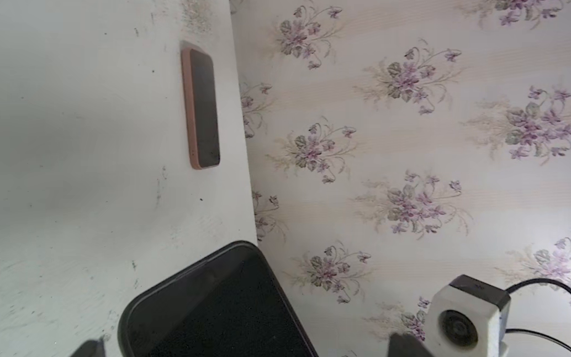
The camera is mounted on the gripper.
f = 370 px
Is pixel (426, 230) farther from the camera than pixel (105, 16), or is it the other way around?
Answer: pixel (426, 230)
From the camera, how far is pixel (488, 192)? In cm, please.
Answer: 70
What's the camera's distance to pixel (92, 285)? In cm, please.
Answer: 30
